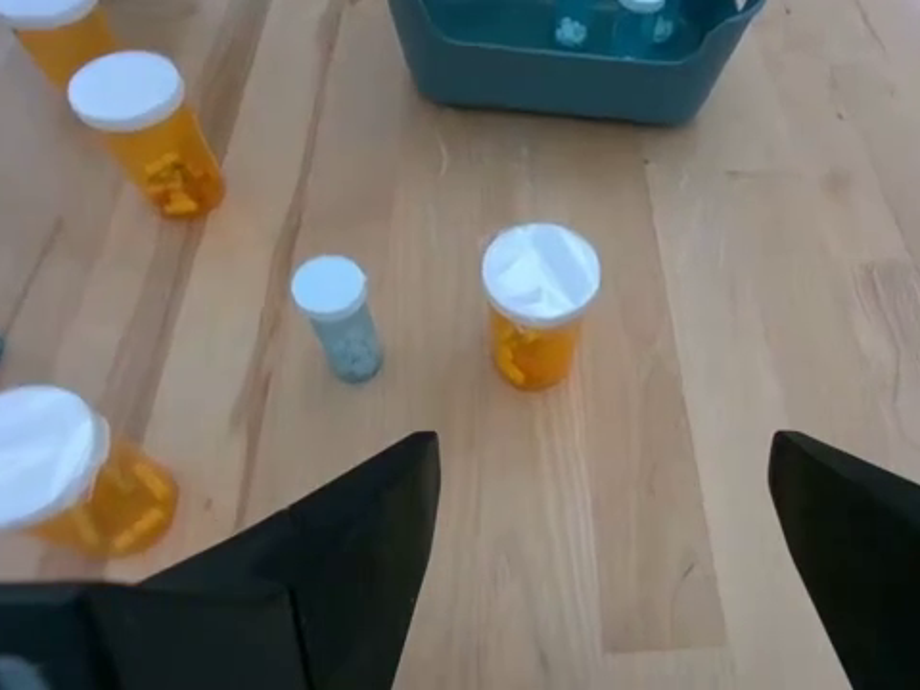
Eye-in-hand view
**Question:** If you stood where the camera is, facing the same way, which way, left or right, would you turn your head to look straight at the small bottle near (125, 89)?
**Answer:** left

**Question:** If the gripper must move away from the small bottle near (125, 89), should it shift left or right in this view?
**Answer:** right

